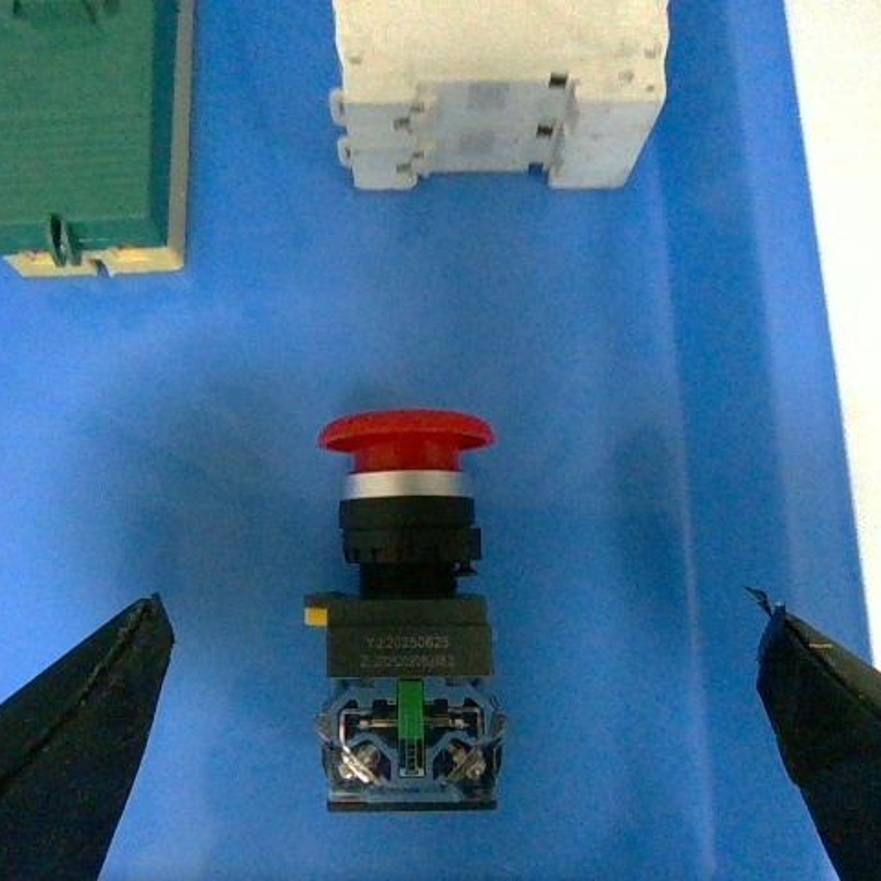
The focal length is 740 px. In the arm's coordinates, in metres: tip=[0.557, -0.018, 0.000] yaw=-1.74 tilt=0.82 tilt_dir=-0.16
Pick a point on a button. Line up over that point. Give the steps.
Button: pixel (404, 632)
Spot straight below the gripper: (432, 624)
Error right in the picture ≈ -0.006 m
Error up in the picture ≈ -0.002 m
Picture right, in the arm's axes = (cos(yaw), sin(yaw)) = (cos(-1.74), sin(-1.74)) = (-0.168, -0.986)
Picture up, in the arm's axes = (-sin(yaw), cos(yaw)) = (0.986, -0.168)
Move = error right × picture right + error up × picture up = -0.006 × (-0.168, -0.986) + (-0.002) × (0.986, -0.168) = (-0.001, 0.006) m
Target = tip + move = (0.557, -0.018) + (-0.001, 0.006) = (0.556, -0.012) m
Distance to move = √((-0.001)² + 0.006²) = 0.006 m
Lined up before the move (within 0.02 m)? 0.006 < 0.02, so yes
